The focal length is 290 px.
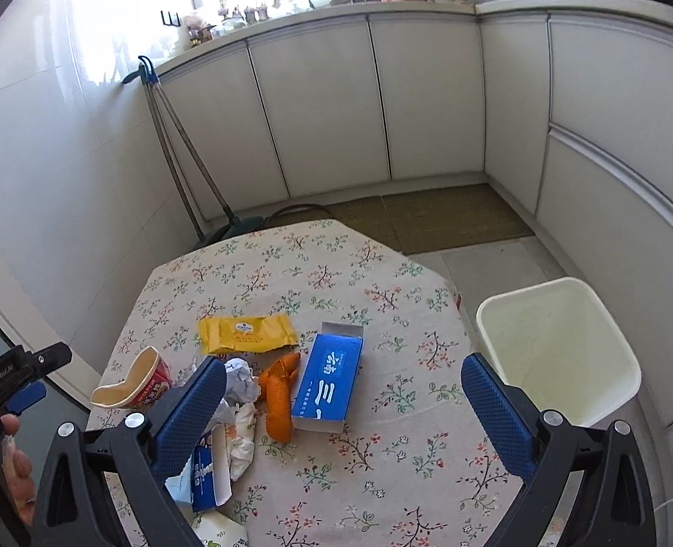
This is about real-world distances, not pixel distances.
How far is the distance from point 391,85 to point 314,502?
1.095 metres

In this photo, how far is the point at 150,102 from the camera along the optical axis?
2.161 ft

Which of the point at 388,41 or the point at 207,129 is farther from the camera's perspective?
the point at 207,129

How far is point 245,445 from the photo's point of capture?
267 millimetres

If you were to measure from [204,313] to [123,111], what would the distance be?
771mm

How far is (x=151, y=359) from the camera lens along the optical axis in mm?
296

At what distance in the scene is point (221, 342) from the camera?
12.85 inches

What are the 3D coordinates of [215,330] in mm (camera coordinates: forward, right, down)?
(346, -156, 72)

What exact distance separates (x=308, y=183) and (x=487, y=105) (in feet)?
2.533

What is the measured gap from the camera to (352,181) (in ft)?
3.586

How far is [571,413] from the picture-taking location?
0.358 metres

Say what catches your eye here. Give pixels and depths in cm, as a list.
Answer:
- floral table (340, 268): 48.3 cm
- yellow wrapper (247, 334): 36.6 cm
- orange peel (280, 397): 29.0 cm
- crushed red noodle cup (132, 383): 27.6 cm
- white bin (560, 348): 40.6 cm
- blue box (329, 383): 28.9 cm

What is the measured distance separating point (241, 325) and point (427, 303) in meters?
0.259

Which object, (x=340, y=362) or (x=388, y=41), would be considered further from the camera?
(x=388, y=41)

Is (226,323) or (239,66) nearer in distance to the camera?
(226,323)

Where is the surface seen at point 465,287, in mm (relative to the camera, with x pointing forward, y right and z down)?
(740, 355, 38)

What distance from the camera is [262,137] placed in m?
0.947

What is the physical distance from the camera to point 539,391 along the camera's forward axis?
1.464 feet
